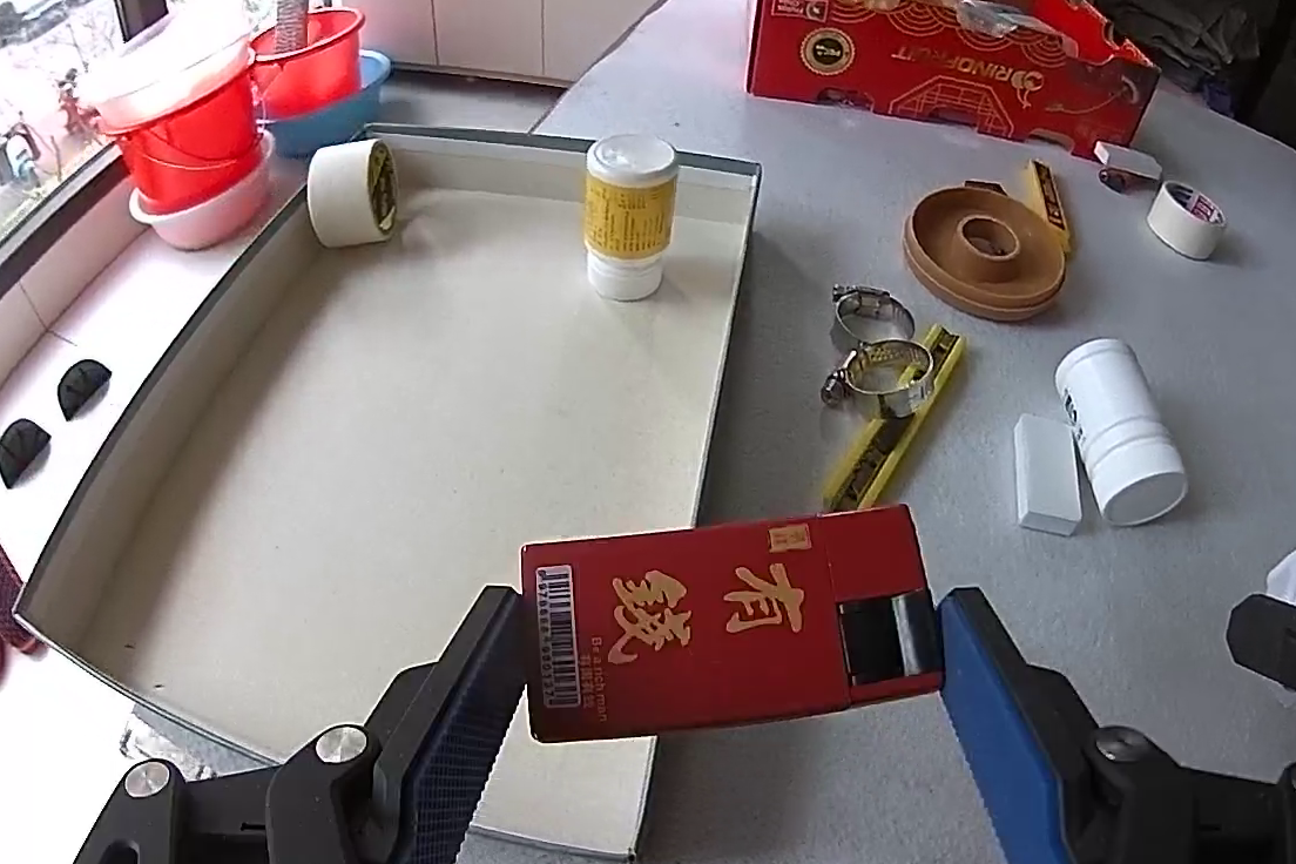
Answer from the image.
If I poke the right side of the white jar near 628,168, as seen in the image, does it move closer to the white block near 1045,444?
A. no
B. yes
A.
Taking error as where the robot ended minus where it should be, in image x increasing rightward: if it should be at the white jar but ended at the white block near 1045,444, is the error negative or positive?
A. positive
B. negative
A.
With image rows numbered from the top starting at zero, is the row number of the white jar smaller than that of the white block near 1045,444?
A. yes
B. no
A.
